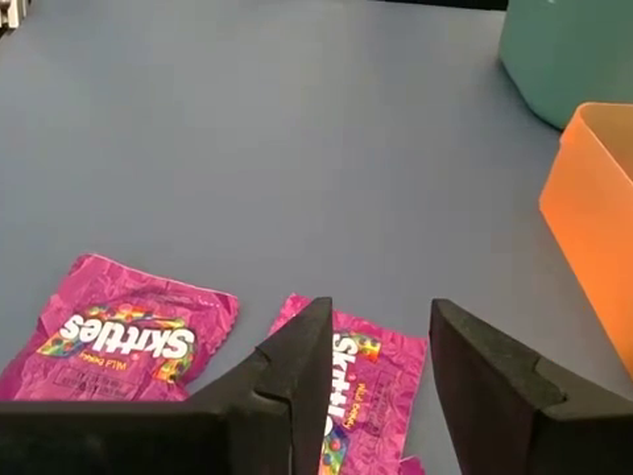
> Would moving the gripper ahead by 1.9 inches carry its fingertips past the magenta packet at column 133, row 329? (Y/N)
N
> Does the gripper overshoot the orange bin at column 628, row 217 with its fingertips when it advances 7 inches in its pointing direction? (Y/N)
Y
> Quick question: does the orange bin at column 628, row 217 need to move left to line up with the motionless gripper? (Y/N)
Y
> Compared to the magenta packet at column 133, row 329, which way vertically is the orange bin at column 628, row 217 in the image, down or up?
up
